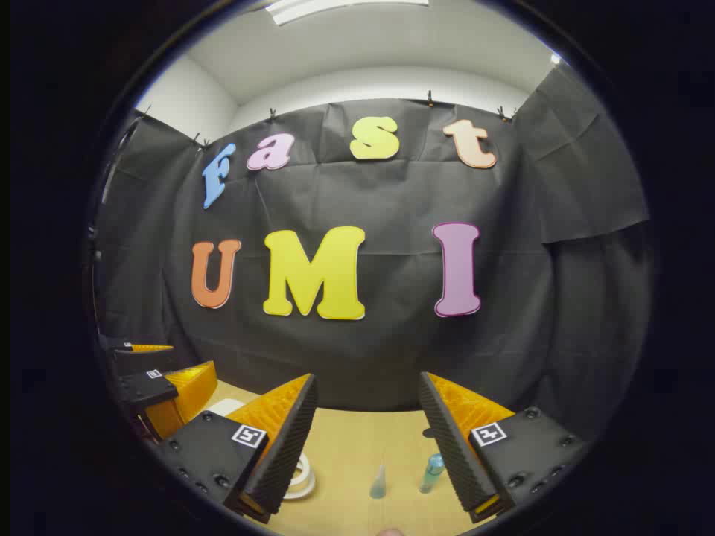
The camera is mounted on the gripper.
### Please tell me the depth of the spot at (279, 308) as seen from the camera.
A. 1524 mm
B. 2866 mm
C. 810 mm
C

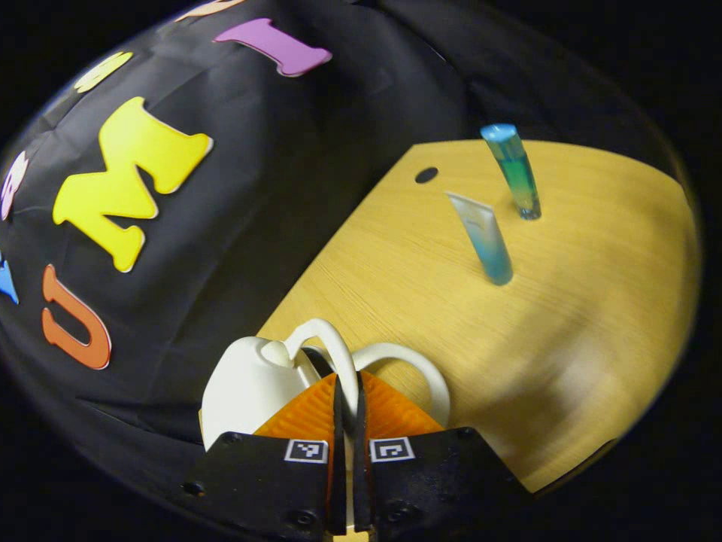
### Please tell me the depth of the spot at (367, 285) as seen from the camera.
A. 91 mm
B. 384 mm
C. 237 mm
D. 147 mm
B

